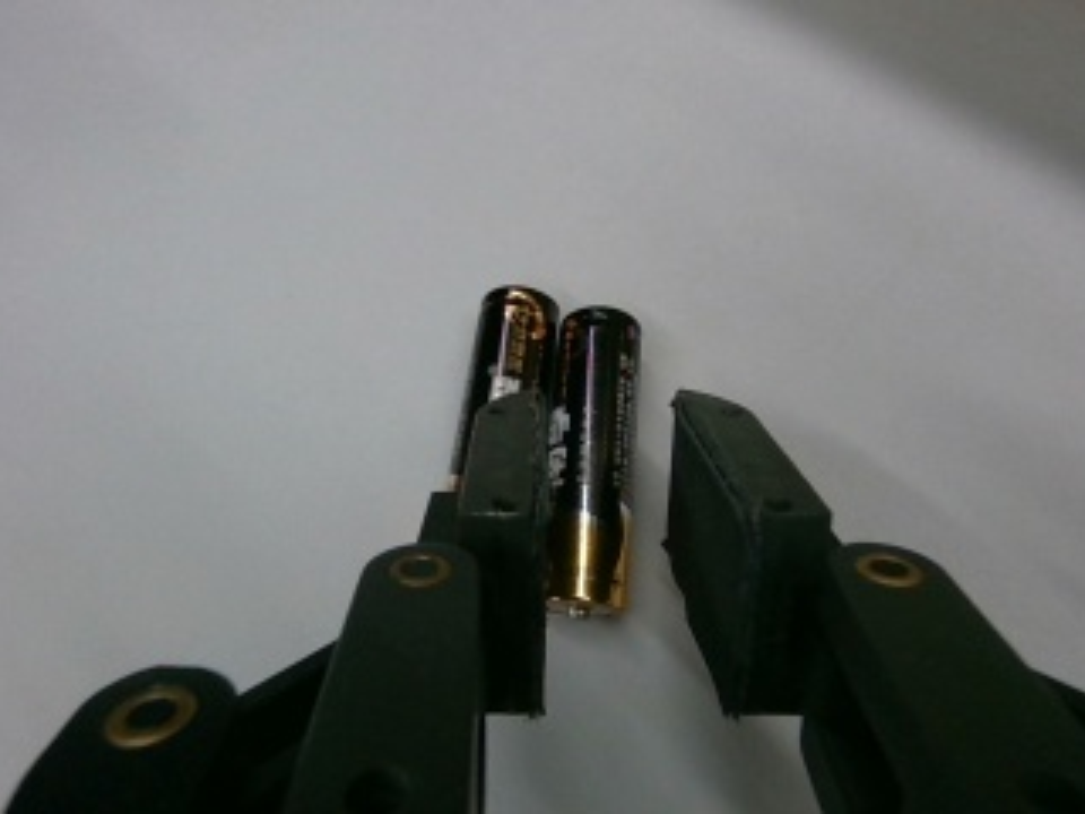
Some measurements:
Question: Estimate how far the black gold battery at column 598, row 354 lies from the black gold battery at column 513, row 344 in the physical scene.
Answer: 14 mm

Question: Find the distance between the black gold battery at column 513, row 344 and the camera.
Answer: 122 mm

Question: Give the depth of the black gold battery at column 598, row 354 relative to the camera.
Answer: 120 mm

